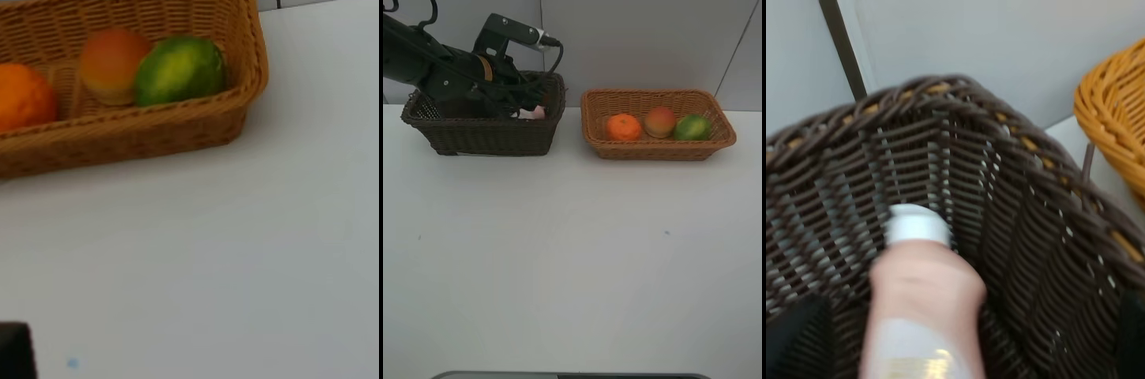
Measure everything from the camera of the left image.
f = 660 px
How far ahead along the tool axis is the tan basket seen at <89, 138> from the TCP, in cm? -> 35.6 cm.
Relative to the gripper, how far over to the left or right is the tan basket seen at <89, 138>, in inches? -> Close to 5.0 in left.
